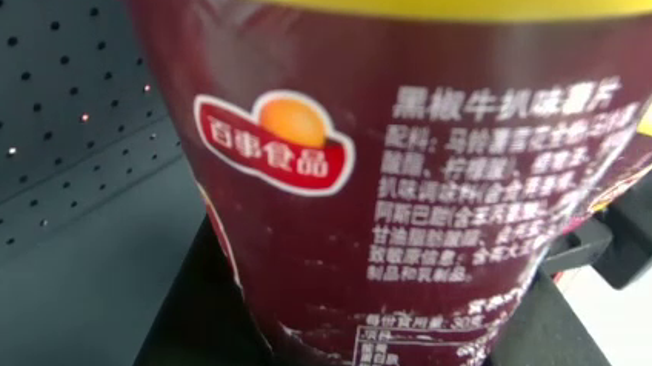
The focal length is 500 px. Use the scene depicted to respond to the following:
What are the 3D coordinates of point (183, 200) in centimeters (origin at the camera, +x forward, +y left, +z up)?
(41.1, 11.4, -1.4)

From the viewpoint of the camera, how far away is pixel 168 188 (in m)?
0.414

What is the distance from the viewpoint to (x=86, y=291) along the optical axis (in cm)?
34.6

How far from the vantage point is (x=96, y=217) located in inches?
15.01

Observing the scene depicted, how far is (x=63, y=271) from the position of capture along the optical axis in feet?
1.151

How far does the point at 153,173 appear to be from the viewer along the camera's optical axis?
42.0 cm

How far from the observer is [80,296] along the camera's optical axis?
342 millimetres

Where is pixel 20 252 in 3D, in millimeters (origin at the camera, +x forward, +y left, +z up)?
(351, 213, -49)

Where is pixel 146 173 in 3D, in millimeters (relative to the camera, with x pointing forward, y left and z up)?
(416, 147, 9)

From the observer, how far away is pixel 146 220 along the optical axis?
39.1 centimetres

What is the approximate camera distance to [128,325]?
1.105 feet

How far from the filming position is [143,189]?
16.10 inches
